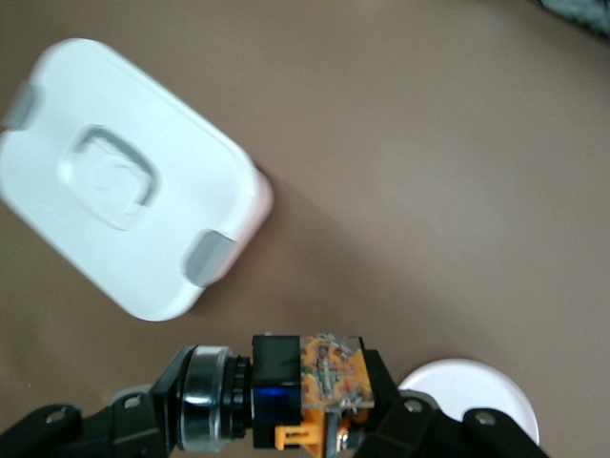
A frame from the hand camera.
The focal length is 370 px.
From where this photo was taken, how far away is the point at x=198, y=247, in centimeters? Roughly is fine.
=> 42 centimeters
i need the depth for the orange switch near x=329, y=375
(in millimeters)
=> 125 millimeters
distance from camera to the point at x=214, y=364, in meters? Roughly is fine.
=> 0.12 meters
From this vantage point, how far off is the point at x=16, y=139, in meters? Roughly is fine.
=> 0.47 meters
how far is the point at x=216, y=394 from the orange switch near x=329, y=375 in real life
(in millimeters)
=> 37 millimeters
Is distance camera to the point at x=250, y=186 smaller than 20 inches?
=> Yes
